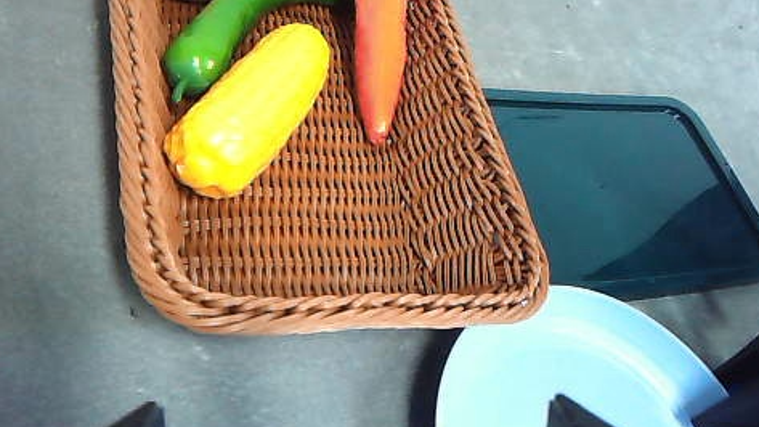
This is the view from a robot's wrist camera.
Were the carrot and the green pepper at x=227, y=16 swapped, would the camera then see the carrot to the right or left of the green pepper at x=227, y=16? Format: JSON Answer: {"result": "left"}
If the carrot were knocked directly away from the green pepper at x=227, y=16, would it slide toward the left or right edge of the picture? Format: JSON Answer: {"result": "right"}
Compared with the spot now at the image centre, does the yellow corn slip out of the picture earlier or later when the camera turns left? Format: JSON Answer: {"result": "later"}
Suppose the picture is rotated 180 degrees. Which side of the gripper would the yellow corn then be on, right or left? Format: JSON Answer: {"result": "right"}
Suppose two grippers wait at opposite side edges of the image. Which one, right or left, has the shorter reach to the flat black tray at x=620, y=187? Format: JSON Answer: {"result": "right"}
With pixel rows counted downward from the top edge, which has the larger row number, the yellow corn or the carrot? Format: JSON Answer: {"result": "the yellow corn"}
